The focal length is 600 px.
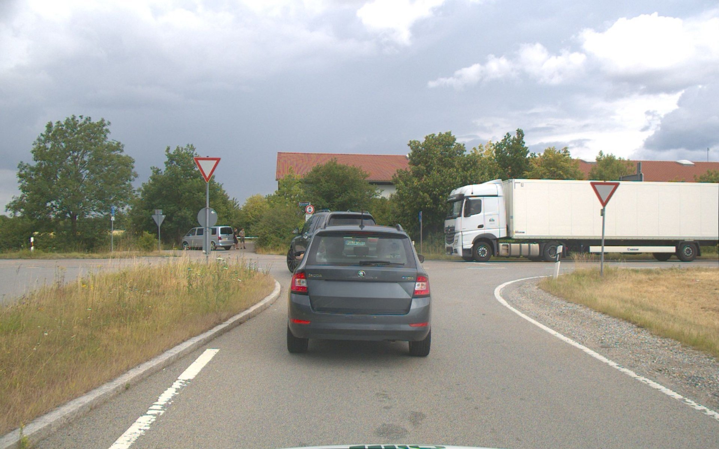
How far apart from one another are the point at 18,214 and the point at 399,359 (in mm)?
38854

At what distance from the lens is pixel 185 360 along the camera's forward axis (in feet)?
21.4

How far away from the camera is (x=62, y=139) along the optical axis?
124 feet

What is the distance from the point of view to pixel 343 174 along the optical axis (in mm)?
47751

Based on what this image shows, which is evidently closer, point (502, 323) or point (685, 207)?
point (502, 323)

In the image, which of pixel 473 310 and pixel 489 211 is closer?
pixel 473 310

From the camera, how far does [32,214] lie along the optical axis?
122 ft

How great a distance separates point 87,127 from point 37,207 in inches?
230

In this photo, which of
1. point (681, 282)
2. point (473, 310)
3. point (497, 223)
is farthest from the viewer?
point (497, 223)

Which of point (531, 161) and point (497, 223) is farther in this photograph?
point (531, 161)

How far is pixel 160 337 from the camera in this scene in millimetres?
6895

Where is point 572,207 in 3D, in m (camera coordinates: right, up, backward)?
(10.49, 0.64, -30.64)

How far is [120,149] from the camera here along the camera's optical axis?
132 ft

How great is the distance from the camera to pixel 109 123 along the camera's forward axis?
40351mm

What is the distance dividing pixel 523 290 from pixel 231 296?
740cm

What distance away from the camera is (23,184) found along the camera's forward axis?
128 ft

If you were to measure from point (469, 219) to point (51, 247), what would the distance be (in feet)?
85.6

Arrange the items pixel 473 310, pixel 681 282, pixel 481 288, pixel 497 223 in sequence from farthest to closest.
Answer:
pixel 497 223 → pixel 681 282 → pixel 481 288 → pixel 473 310

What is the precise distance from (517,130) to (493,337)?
4528 cm

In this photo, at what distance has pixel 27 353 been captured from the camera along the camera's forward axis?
6.01m

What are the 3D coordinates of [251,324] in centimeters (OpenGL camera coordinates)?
(-168, -145, -891)

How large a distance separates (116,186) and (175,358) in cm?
3649

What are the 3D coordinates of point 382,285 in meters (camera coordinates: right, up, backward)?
(0.18, -0.64, -6.34)
